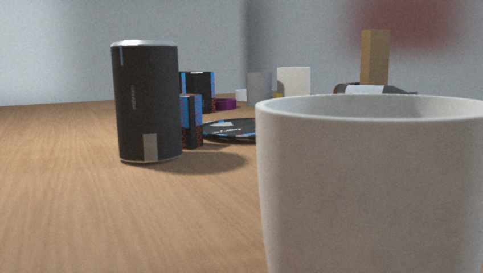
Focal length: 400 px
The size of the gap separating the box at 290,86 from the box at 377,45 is 12.9 cm.
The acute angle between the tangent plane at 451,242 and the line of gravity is 4°.
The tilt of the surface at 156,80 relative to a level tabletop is 90°.
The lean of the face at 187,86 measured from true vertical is 0°.
